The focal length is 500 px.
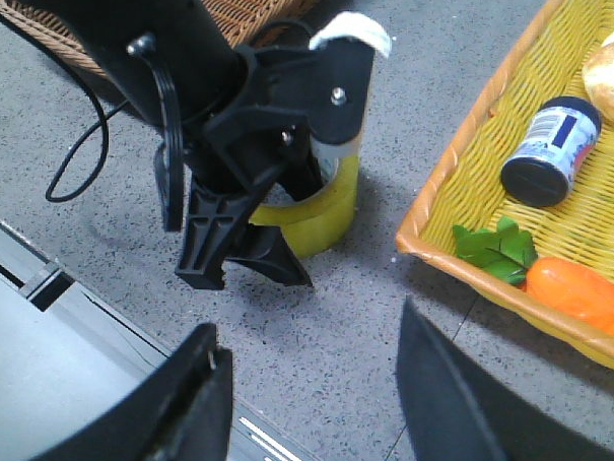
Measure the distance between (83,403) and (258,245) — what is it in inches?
40.42

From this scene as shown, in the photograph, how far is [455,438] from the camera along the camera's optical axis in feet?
0.243

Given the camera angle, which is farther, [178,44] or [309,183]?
[309,183]

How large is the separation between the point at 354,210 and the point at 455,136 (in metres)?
0.094

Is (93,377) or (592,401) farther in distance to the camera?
(93,377)

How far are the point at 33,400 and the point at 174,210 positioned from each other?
112.1 cm

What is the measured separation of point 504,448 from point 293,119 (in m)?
0.178

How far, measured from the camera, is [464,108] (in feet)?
1.471

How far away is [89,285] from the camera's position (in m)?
0.365

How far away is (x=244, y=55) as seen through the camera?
23.8 centimetres

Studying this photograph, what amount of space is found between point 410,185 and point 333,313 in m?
0.128

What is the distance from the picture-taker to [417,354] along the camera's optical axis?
97 millimetres

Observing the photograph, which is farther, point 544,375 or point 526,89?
point 526,89

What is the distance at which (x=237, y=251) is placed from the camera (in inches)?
10.96

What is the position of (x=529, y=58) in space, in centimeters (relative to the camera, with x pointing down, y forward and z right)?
(-13.7, 39.9, 17.6)

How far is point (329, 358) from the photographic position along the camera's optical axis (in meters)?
0.328

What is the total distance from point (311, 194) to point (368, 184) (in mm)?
83

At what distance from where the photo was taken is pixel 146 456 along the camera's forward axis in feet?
0.214

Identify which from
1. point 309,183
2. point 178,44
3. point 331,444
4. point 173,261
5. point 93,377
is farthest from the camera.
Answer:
point 93,377

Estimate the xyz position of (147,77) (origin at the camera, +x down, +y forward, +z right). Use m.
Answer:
(-0.064, 0.210, -0.067)

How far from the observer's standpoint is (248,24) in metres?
0.426

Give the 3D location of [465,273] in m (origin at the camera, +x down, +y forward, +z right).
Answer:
(0.024, 0.279, 0.088)

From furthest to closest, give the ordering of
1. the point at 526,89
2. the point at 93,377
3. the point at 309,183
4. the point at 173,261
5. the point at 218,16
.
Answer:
the point at 93,377
the point at 218,16
the point at 526,89
the point at 173,261
the point at 309,183
